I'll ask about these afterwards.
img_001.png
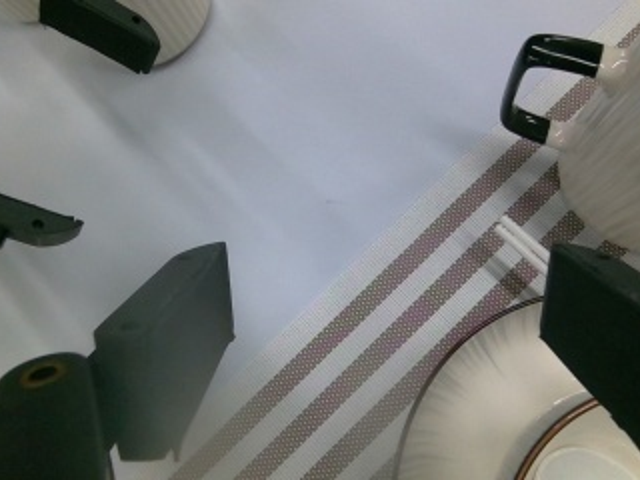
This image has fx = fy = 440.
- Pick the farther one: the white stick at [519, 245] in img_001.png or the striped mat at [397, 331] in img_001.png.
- The striped mat
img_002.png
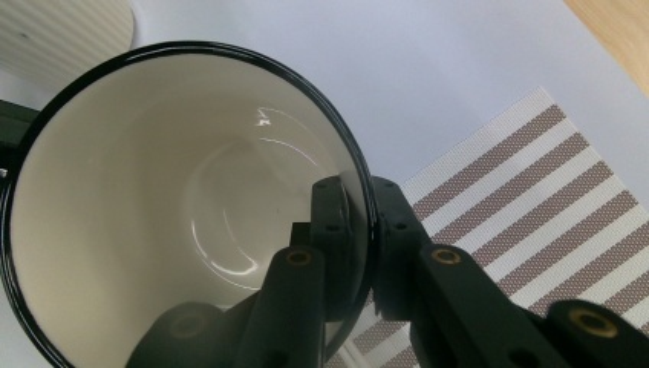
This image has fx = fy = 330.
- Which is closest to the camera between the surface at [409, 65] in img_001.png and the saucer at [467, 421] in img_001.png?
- The saucer at [467, 421] in img_001.png
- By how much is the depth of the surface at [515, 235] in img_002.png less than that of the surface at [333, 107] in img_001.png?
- 49 millimetres
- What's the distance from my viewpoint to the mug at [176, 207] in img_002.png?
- 140 millimetres
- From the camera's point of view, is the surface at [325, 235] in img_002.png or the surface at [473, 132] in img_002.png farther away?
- The surface at [473, 132] in img_002.png
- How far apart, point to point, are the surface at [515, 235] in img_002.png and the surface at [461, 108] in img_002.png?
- 88 millimetres
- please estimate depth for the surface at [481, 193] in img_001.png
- 228 millimetres
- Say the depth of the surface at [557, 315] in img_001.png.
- 87 millimetres
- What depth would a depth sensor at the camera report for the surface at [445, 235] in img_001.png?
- 227 millimetres
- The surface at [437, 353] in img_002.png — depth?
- 63 millimetres
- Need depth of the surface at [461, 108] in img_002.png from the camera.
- 217 millimetres
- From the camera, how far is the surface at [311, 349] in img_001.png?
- 228 millimetres
